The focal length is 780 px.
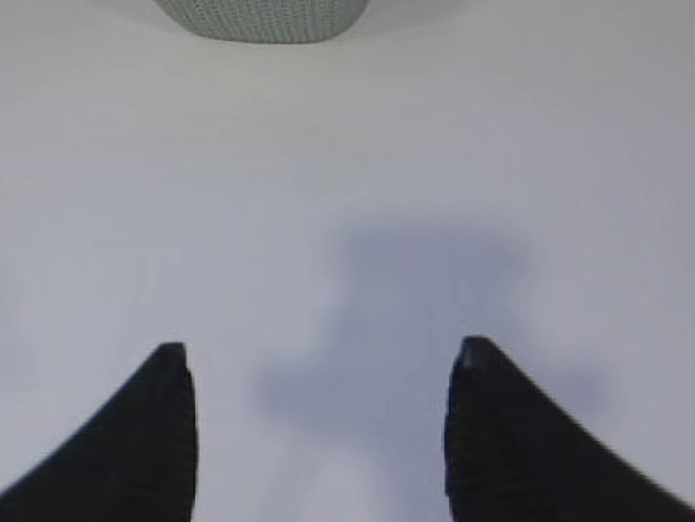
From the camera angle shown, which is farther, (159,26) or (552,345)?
(159,26)

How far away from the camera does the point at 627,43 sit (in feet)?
1.56

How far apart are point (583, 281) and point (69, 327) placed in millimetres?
283

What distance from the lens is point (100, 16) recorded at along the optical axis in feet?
1.65

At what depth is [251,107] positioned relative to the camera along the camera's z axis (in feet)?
1.56

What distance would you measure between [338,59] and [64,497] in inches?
17.01

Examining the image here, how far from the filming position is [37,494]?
7.9cm

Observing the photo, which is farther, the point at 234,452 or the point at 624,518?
the point at 234,452

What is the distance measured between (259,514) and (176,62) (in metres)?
0.28

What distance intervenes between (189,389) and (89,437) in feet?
0.08

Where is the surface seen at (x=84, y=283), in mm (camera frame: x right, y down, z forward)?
(-149, 12, 442)

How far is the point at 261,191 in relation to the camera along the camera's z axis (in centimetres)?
45.5

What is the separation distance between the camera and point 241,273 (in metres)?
0.44

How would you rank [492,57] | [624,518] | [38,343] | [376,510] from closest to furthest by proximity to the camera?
[624,518]
[376,510]
[38,343]
[492,57]

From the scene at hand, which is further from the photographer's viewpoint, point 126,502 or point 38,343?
point 38,343

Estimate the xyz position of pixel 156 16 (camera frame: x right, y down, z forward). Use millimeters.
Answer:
(-126, -161, 501)

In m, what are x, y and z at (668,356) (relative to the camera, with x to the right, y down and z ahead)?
(0.165, 0.048, 0.413)

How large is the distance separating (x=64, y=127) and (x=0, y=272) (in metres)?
0.10

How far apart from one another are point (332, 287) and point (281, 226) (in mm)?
48

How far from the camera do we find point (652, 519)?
2.96 inches

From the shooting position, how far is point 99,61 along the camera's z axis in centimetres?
49.2

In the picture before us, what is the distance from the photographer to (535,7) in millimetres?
488

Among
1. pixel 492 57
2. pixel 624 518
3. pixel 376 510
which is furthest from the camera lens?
pixel 492 57
